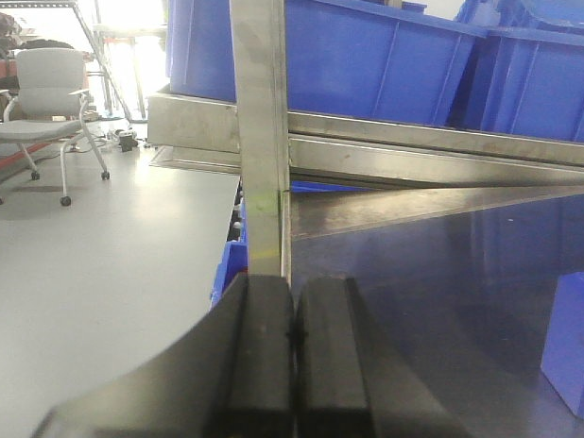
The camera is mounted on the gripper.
What's the distance from my viewpoint to pixel [210, 129]? Reply in plain English.
Answer:
From where the picture was taken, pixel [210, 129] is about 639 mm away.
Does the camera see pixel [499, 377] from a shorter distance than pixel [439, 179]? Write 1 for yes and 0 for no.
Answer:
1
How far back from the lens is pixel [76, 242]? Reply in plain English.
Answer:
Relative to the camera, pixel [76, 242] sits at a depth of 2262 mm.
pixel [355, 375] further from lens than pixel [564, 74]
Write 1 for yes and 0 for no.
Answer:
0
What's the distance to pixel [83, 316] from the camera position? Reply in plain English.
Answer:
In this image, the depth of pixel [83, 316] is roughly 1692 mm.
